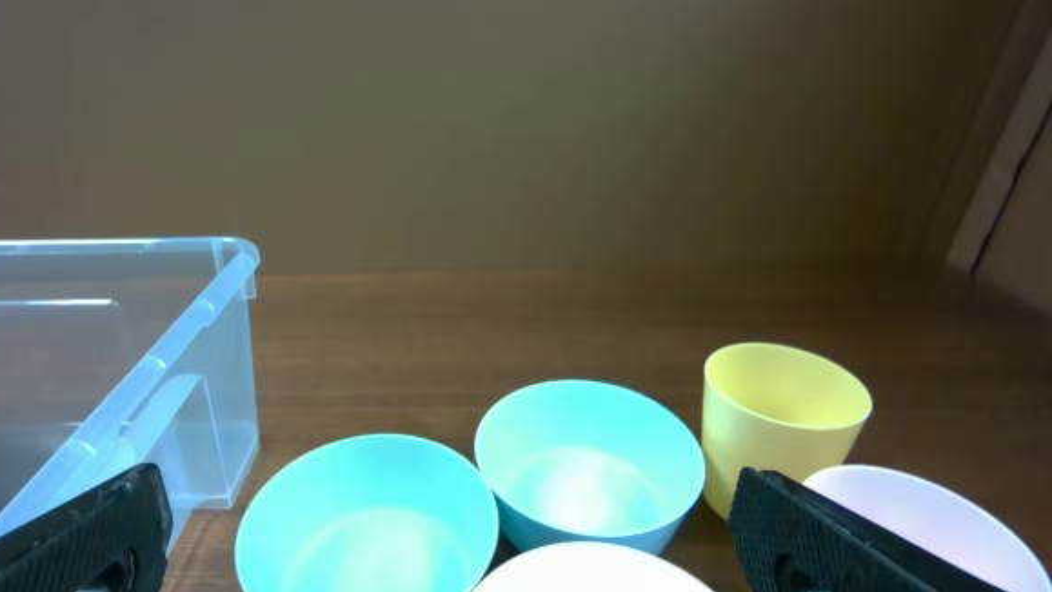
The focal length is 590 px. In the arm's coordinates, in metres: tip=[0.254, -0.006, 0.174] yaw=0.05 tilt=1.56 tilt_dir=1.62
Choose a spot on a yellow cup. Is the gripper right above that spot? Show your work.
Yellow cup: at (787, 402)
Spot straight below the gripper: below the image
Offset right in the image ≈ 0.184 m
Offset up in the image ≈ 0.206 m
Image right, in the arm's axes = (cos(yaw), sin(yaw)) = (cos(0.05), sin(0.05)) = (0.999, 0.050)
Image up, in the arm's axes = (-sin(yaw), cos(yaw)) = (-0.050, 0.999)
Move = offset right × image right + offset up × image up = 0.184 × (0.999, 0.050) + 0.206 × (-0.050, 0.999) = (0.174, 0.215) m
New position = tip + move = (0.254, -0.006) + (0.174, 0.215) = (0.428, 0.209) m
Distance to move = √(0.174² + 0.215²) = 0.277 m
Lined up (within 0.02 m)? 0.277 ≥ 0.02, so no
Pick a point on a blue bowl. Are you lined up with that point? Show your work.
Blue bowl: at (367, 532)
Spot straight below the gripper: below the image
Offset right in the image ≈ -0.055 m
Offset up in the image ≈ 0.158 m
Image right, in the arm's axes = (cos(yaw), sin(yaw)) = (cos(0.05), sin(0.05)) = (0.999, 0.050)
Image up, in the arm's axes = (-sin(yaw), cos(yaw)) = (-0.050, 0.999)
Move = offset right × image right + offset up × image up = -0.055 × (0.999, 0.050) + 0.158 × (-0.050, 0.999) = (-0.063, 0.155) m
New position = tip + move = (0.254, -0.006) + (-0.063, 0.155) = (0.191, 0.149) m
Distance to move = √((-0.063)² + 0.155²) = 0.167 m
Lined up (within 0.02 m)? 0.167 ≥ 0.02, so no
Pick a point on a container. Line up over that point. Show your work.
Container: at (89, 329)
Spot straight below the gripper: below the image
Offset right in the image ≈ -0.231 m
Offset up in the image ≈ 0.238 m
Image right, in the arm's axes = (cos(yaw), sin(yaw)) = (cos(0.05), sin(0.05)) = (0.999, 0.050)
Image up, in the arm's axes = (-sin(yaw), cos(yaw)) = (-0.050, 0.999)
Move = offset right × image right + offset up × image up = -0.231 × (0.999, 0.050) + 0.238 × (-0.050, 0.999) = (-0.243, 0.226) m
New position = tip + move = (0.254, -0.006) + (-0.243, 0.226) = (0.011, 0.220) m
Distance to move = √((-0.243)² + 0.226²) = 0.332 m
Lined up before moving (within 0.02 m)? 0.332 ≥ 0.02, so no
